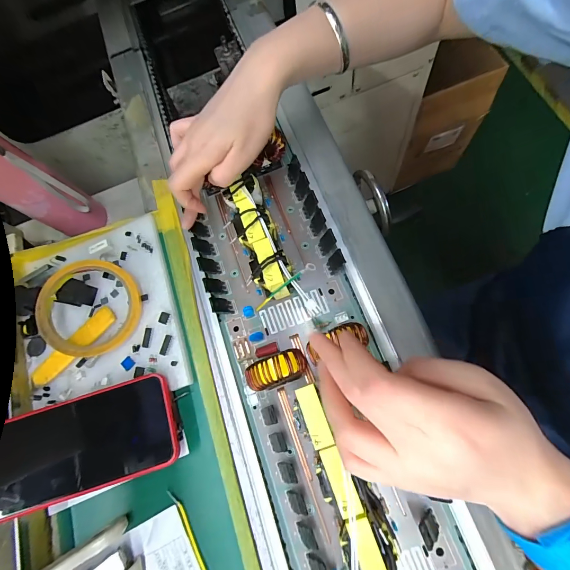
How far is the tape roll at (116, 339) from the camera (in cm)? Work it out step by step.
Edge pixels: (34, 308), (142, 308)
Real size ≈ 10.3 cm
Size in the image = 142 - 34 = 108 px
Focal length ≈ 320 px
Depth = focal length × real size / size in the image = 320 × 10.3 / 108 = 30.5 cm
